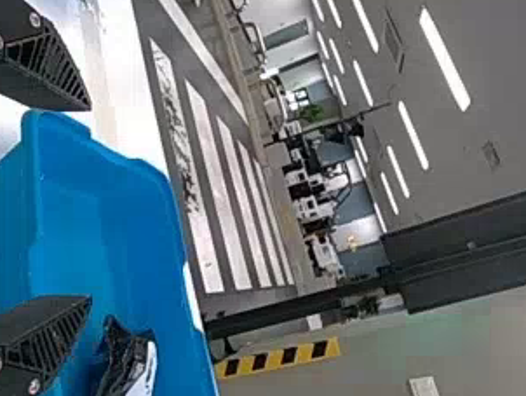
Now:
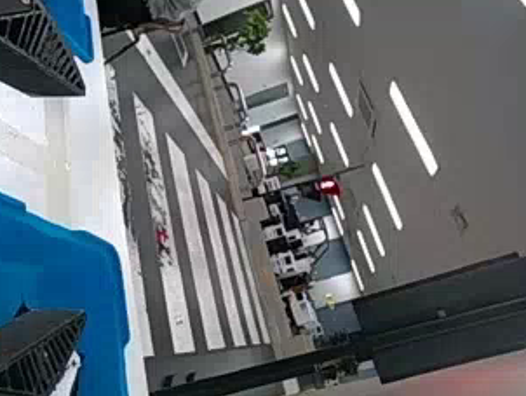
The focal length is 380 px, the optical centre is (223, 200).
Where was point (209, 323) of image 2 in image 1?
[237, 266]
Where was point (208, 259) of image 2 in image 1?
[232, 204]
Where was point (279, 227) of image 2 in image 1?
[301, 172]
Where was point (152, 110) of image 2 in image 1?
[169, 56]
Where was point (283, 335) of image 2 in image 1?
[305, 277]
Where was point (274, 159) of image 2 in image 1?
[294, 103]
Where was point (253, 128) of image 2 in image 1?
[271, 71]
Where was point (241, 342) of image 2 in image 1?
[266, 283]
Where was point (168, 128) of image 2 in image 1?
[186, 74]
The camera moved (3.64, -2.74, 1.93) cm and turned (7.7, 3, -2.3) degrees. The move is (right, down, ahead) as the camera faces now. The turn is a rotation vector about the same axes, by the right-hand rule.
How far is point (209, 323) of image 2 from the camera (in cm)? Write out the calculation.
Same point in image 1: (237, 266)
Lens distortion: small
Corrected for the turn = (237, 266) rotated by (-7.7, -3, 2.3) degrees = (213, 320)
Shift in x = 213 - 209 = 4 px, too small to triangulate
Estimated depth: about 351.4 cm
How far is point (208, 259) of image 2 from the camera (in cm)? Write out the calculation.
Same point in image 1: (232, 204)
Lens distortion: small
Corrected for the turn = (232, 204) rotated by (-7.7, -3, 2.3) degrees = (211, 255)
Shift in y = 255 - 259 = -4 px, too small to triangulate
Estimated depth: about 413.9 cm
